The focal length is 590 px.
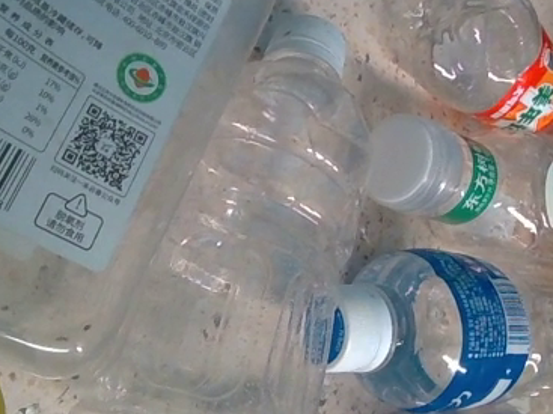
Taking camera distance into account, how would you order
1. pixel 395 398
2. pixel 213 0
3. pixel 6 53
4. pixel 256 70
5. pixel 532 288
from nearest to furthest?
pixel 6 53 → pixel 213 0 → pixel 256 70 → pixel 395 398 → pixel 532 288

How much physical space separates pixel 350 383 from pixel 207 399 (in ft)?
0.25

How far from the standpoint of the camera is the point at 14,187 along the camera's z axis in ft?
0.40

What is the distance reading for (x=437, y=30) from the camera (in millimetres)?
254

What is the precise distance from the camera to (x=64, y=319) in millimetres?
128

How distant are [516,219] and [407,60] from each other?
89 millimetres

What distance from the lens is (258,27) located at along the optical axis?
169 millimetres

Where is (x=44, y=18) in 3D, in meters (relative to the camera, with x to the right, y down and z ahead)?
(-0.052, -0.042, 0.128)

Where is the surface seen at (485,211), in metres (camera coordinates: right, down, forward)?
(0.091, 0.002, 0.255)

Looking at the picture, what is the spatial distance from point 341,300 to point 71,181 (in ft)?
0.34

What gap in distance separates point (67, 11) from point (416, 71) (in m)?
0.18

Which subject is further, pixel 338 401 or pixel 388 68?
pixel 388 68

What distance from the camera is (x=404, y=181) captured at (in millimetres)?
232

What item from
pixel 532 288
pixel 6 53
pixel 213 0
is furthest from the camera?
pixel 532 288

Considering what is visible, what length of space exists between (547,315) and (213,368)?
0.471 feet

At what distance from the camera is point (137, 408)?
0.19 metres

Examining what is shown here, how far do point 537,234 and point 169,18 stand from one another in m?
0.20

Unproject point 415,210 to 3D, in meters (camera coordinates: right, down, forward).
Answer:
(0.057, 0.001, 0.241)

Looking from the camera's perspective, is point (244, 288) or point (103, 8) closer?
point (103, 8)

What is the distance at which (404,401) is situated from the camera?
221mm

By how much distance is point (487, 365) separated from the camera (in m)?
0.22

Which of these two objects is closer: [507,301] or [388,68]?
[507,301]

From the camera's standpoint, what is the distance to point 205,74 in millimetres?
154
